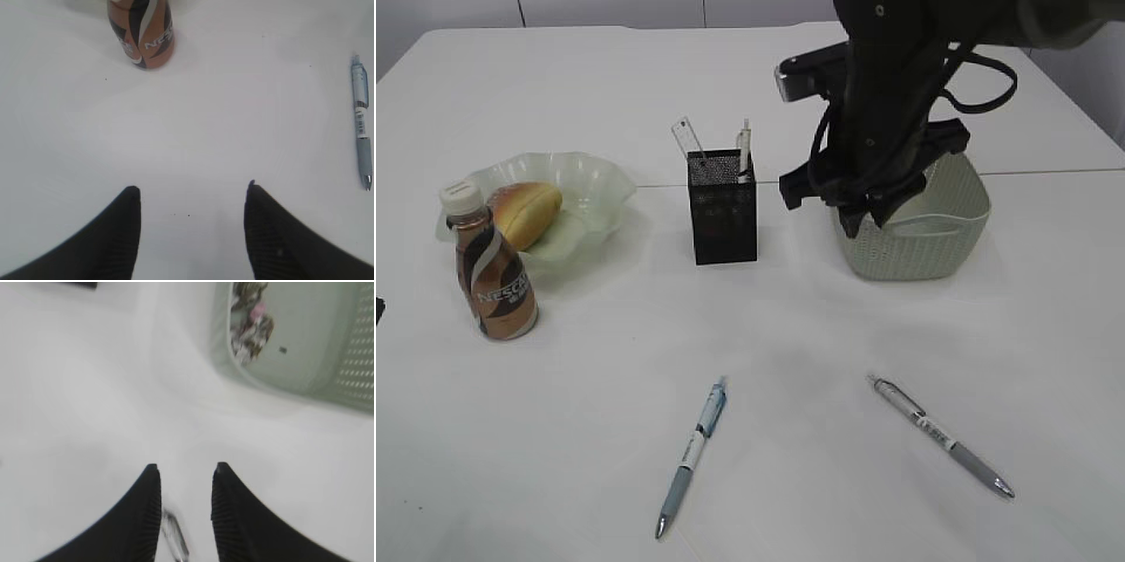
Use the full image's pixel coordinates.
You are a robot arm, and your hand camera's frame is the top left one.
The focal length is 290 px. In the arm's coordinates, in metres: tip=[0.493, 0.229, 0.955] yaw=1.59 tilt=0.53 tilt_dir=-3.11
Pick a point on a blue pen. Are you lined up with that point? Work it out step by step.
Blue pen: at (362, 131)
Going straight down, the gripper lands at: (191, 188)
Offset right in the picture ~ 0.183 m
Offset up in the picture ~ 0.062 m
Picture right, in the arm's axes = (cos(yaw), sin(yaw)) = (cos(1.59), sin(1.59)) = (-0.019, 1.000)
Picture up, in the arm's axes = (-sin(yaw), cos(yaw)) = (-1.000, -0.019)
Move = offset right * picture right + offset up * picture up = 0.183 * (-0.019, 1.000) + 0.062 * (-1.000, -0.019) = (-0.065, 0.182) m
Target = tip + move = (0.493, 0.229) + (-0.065, 0.182) = (0.428, 0.411) m
Distance to move = sqrt((-0.065)**2 + 0.182**2) = 0.193 m
Lined up (within 0.02 m)? 0.193 >= 0.02, so no
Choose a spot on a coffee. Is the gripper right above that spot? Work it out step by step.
Coffee: at (143, 35)
Going straight down, the gripper lands at: (191, 188)
Offset right in the picture ~ -0.043 m
Offset up in the picture ~ 0.136 m
Picture right, in the arm's axes = (cos(yaw), sin(yaw)) = (cos(1.59), sin(1.59)) = (-0.019, 1.000)
Picture up, in the arm's axes = (-sin(yaw), cos(yaw)) = (-1.000, -0.019)
Move = offset right * picture right + offset up * picture up = -0.043 * (-0.019, 1.000) + 0.136 * (-1.000, -0.019) = (-0.135, -0.046) m
Target = tip + move = (0.493, 0.229) + (-0.135, -0.046) = (0.358, 0.183) m
Distance to move = sqrt((-0.135)**2 + (-0.046)**2) = 0.143 m
Lined up (within 0.02 m)? 0.143 >= 0.02, so no
